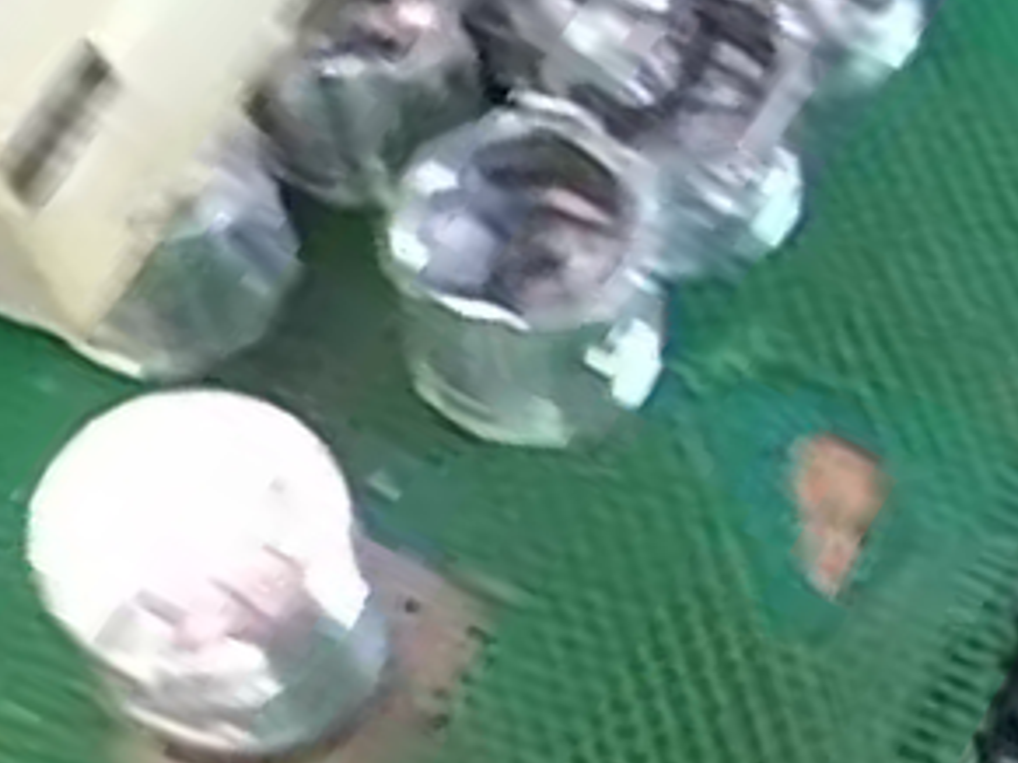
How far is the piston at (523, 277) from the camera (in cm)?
78.7
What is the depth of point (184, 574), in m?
0.654
